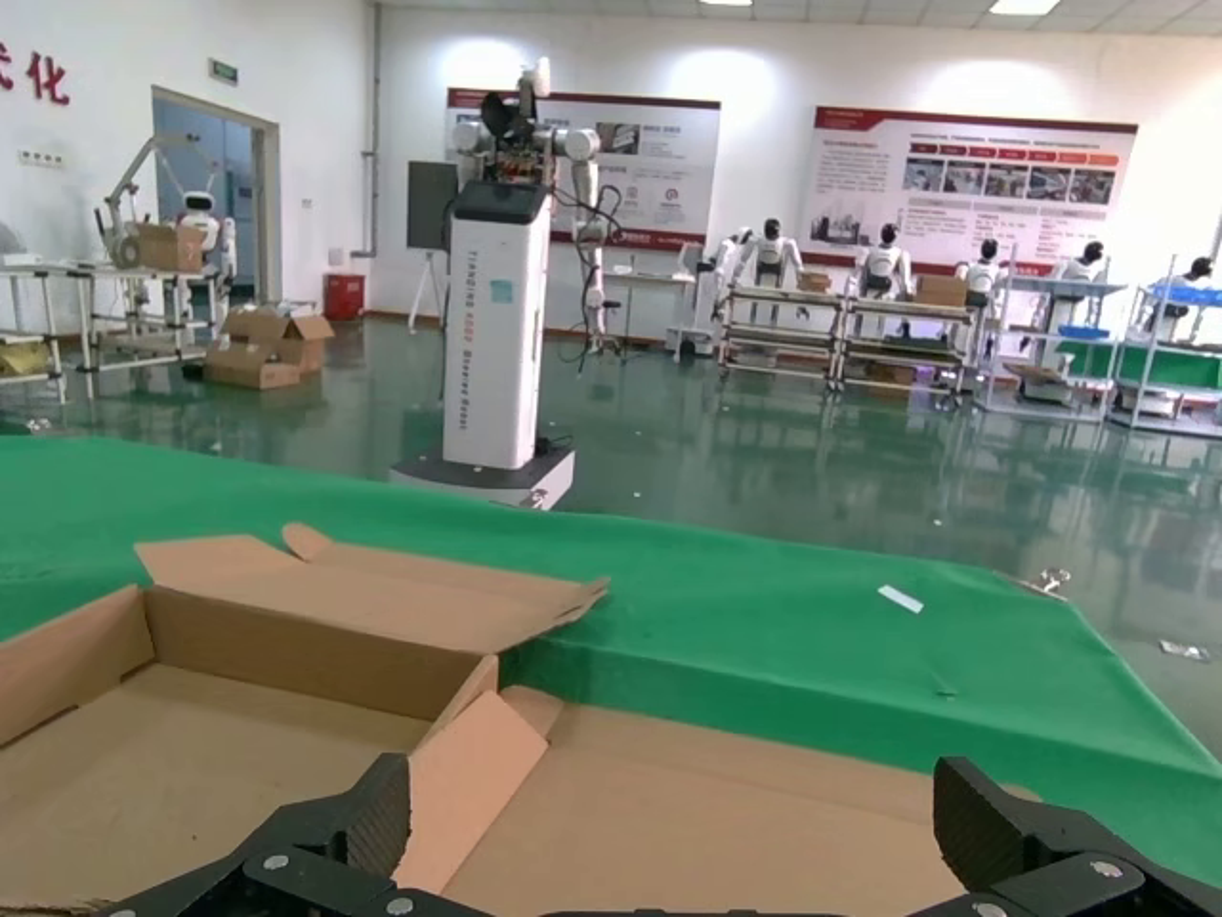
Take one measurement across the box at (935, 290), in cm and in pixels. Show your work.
True size ≈ 34.5 cm
Edge pixels: (919, 289), (967, 293)
Size in pixels = √((967 - 919)² + (293 - 289)²) = 48 px
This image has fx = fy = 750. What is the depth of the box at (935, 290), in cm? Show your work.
Depth = focal length · true size / size in pixels = 750 · 34.5 / 48 = 539.1 cm
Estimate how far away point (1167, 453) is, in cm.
477.1
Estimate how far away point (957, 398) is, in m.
5.742
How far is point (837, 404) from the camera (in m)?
5.412
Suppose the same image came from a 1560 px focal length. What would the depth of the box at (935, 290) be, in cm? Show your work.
Depth = focal length · true size / size in pixels = 1560 · 34.5 / 48 = 1121.2 cm
